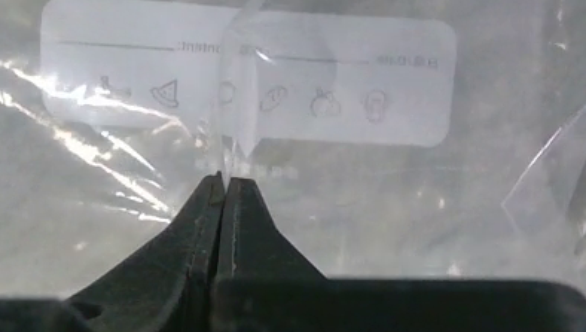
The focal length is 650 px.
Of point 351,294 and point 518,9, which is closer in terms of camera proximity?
point 351,294

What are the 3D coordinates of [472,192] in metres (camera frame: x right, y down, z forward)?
(0.061, 0.009, 0.228)

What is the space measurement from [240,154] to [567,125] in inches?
4.38

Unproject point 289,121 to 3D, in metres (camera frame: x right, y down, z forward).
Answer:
(-0.002, -0.016, 0.221)

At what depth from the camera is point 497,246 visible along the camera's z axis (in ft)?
0.765

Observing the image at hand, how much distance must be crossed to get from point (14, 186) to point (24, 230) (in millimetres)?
16

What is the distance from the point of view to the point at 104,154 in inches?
8.78

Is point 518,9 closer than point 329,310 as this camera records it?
No

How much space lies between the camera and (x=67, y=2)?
0.209 meters

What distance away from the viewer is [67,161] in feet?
0.734

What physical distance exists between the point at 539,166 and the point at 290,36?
0.096 meters

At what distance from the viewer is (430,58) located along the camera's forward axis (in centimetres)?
21.6

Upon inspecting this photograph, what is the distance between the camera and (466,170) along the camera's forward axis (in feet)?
0.741

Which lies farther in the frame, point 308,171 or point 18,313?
point 308,171

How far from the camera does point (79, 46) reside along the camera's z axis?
0.213 m

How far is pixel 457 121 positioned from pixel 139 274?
6.17 inches

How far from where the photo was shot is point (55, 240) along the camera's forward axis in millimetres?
231

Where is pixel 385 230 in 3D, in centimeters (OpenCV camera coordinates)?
(3.2, 2.2, 23.1)

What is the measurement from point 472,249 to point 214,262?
157 mm

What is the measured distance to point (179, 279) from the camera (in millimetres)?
86

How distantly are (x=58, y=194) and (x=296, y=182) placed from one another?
0.085 m
